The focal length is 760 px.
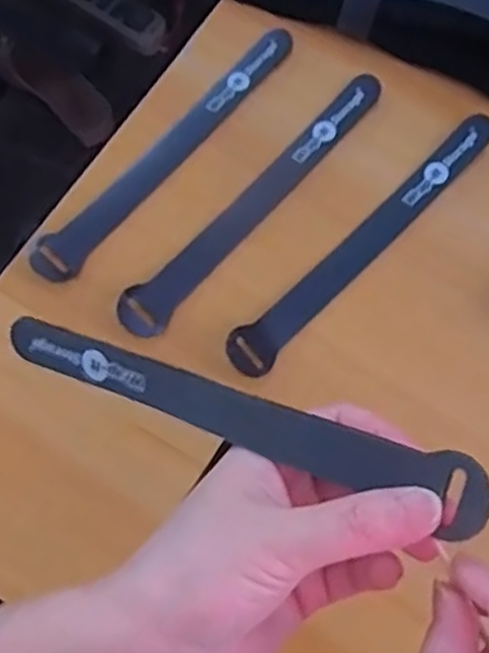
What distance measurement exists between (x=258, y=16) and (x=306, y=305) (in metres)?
0.187

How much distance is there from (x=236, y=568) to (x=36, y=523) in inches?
7.44

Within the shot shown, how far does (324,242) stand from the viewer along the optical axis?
0.413 meters

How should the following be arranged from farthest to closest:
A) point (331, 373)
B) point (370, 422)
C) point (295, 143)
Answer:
point (295, 143), point (331, 373), point (370, 422)

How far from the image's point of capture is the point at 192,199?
1.402 ft

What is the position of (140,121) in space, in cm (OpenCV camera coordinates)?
(-5.9, -11.7, 44.5)

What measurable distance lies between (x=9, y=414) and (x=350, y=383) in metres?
0.178

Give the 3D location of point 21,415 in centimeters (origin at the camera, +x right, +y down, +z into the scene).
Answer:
(-11.6, 4.7, 40.4)

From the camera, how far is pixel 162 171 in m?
0.434

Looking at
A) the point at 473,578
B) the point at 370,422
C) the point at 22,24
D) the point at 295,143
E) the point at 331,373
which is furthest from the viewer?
the point at 22,24

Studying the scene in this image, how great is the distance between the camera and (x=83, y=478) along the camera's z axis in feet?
1.307

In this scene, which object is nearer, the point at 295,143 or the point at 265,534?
the point at 265,534

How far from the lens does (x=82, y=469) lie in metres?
0.399

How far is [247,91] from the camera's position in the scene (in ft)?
1.476

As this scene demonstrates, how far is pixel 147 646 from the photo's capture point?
9.51 inches

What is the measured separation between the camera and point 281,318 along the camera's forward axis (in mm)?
397

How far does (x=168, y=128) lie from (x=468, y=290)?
19.3cm

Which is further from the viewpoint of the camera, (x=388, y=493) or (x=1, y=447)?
(x=1, y=447)

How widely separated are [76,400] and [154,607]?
0.593 ft

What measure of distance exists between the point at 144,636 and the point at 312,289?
21.3cm

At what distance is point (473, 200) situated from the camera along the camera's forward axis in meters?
0.420

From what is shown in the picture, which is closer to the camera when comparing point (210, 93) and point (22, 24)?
point (210, 93)

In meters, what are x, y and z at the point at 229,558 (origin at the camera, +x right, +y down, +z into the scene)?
(-0.005, 0.074, 0.240)
